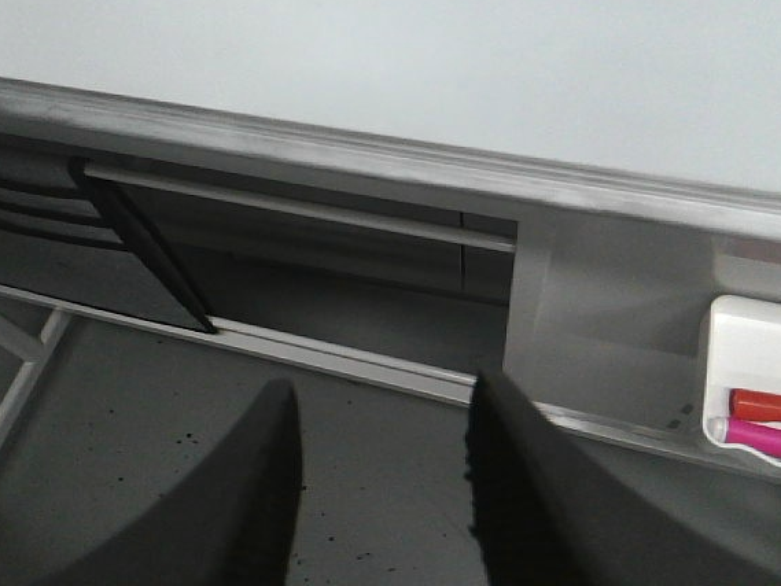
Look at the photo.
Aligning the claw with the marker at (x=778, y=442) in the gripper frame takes 20.4 cm to the right and 14.8 cm down.
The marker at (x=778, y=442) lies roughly 31.4 cm from the fingertips.
